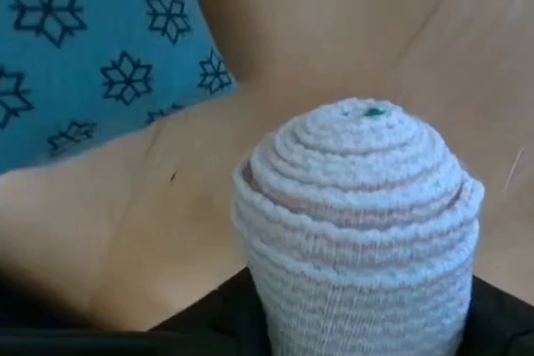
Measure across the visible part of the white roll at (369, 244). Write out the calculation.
True size ~ 4.7 cm
Edges: (243, 244), (475, 244)
Size in pixels = 475 - 243 = 232 px
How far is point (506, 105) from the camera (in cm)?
9.0
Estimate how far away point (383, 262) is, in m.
0.063
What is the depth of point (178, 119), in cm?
11.0
